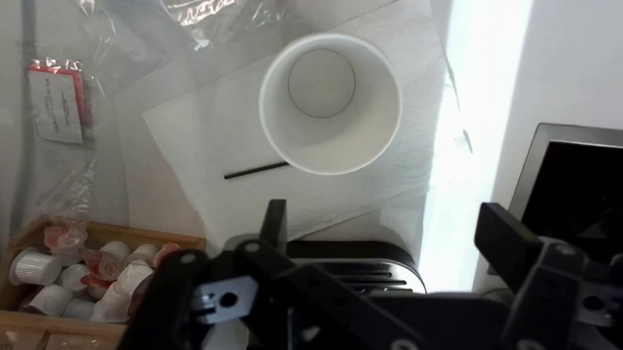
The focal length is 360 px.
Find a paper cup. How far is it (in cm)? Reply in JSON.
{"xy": [50, 302], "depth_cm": 33.2}
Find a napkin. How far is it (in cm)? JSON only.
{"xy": [204, 127], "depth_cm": 34.8}
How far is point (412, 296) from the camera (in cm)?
9.6
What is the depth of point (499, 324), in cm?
8.5
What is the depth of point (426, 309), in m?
0.090
